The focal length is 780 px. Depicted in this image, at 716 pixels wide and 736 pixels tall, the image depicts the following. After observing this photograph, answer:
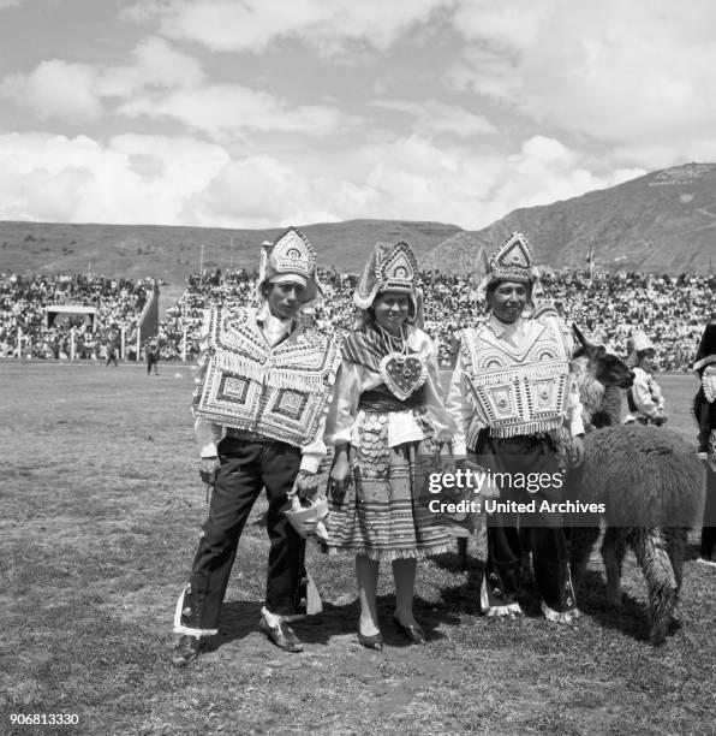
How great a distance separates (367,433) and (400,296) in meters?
0.83

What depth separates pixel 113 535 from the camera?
6930mm

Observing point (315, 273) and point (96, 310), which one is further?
point (96, 310)

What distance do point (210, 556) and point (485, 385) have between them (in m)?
2.00

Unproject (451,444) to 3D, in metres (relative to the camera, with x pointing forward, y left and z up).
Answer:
(4.77, -0.57, -0.47)

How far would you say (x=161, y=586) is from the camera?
220 inches

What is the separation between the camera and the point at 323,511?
4320 millimetres

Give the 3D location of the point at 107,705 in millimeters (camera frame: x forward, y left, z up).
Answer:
(3662, 1177, -1584)

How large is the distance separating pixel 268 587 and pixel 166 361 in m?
41.2

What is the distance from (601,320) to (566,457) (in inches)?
1783

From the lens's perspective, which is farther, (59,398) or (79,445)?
(59,398)

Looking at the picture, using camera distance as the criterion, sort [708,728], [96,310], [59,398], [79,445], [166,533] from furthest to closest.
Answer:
[96,310], [59,398], [79,445], [166,533], [708,728]

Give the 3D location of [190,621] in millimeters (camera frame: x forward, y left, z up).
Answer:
(4266, 917, -1384)

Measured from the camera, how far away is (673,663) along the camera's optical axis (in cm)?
430

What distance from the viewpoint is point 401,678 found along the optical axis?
4086 millimetres

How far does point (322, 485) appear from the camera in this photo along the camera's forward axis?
9.30 m

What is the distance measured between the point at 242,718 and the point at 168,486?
598 centimetres

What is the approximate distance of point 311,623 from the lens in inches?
195

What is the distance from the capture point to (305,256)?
14.9 feet

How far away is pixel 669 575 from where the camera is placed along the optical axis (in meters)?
4.59

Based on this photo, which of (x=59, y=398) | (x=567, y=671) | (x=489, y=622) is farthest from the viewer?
(x=59, y=398)

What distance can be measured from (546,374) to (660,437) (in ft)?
2.61

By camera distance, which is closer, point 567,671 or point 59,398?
point 567,671
